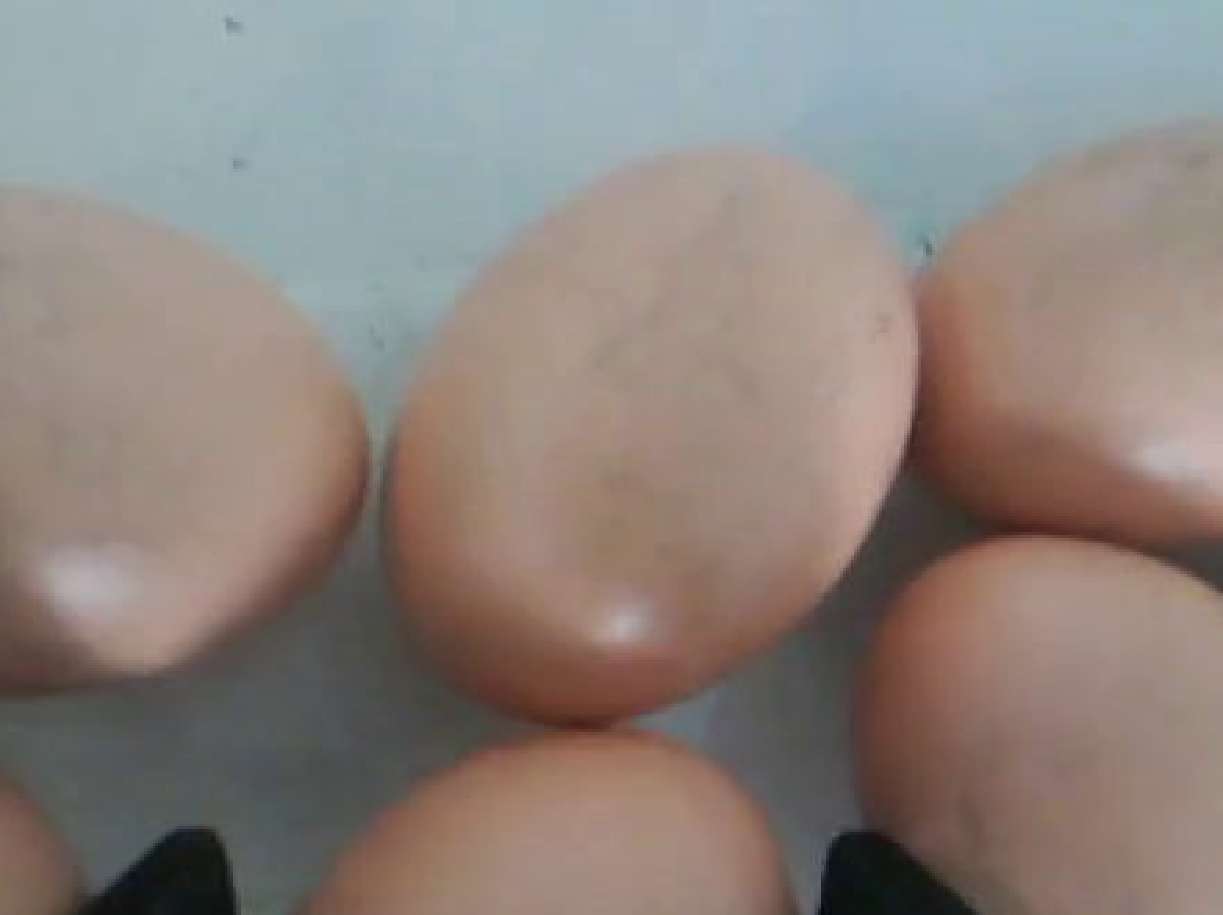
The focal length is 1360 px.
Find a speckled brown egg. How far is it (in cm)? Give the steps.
Pixel: (1174, 331)
Edge pixels: (1171, 126), (1171, 542)
Span in the image = 542 - 126 = 416 px
Actual span ≈ 3.8 cm
Distance from the camera = focal length * actual span / span in the image = 1360 * 3.8 / 416 = 12.4 cm
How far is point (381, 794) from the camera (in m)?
0.14
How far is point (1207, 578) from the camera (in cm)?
13.4
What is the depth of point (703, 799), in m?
0.11
